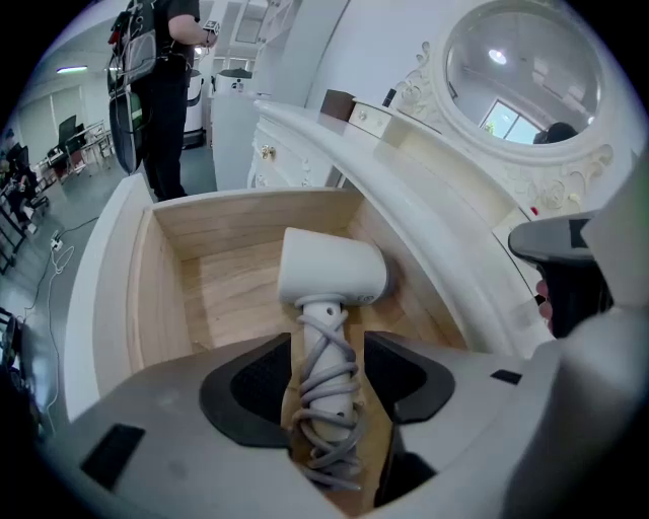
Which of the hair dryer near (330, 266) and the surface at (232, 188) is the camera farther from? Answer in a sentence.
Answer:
Out of the hair dryer near (330, 266) and the surface at (232, 188), the one further from the camera is the surface at (232, 188).
